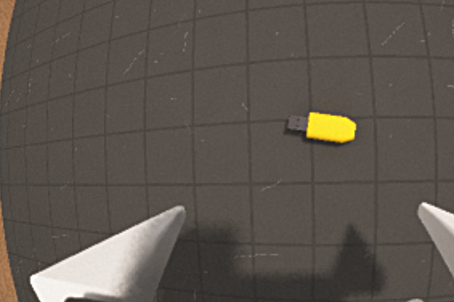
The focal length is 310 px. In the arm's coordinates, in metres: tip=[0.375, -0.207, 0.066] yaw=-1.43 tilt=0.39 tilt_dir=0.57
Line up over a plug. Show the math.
Plug: pixel (323, 127)
Going straight down, the gripper lands at: (315, 190)
Error right in the picture ≈ 0.005 m
Error up in the picture ≈ 0.038 m
Picture right, in the arm's axes = (cos(yaw), sin(yaw)) = (cos(-1.43), sin(-1.43)) = (0.140, -0.990)
Picture up, in the arm's axes = (-sin(yaw), cos(yaw)) = (0.990, 0.140)
Move = error right × picture right + error up × picture up = 0.005 × (0.140, -0.990) + 0.038 × (0.990, 0.140) = (0.038, 0.000) m
Target = tip + move = (0.375, -0.207) + (0.038, 0.000) = (0.413, -0.207) m
Distance to move = √(0.038² + 0.000²) = 0.038 m
Lined up before moving (within 0.02 m)? 0.038 ≥ 0.02, so no
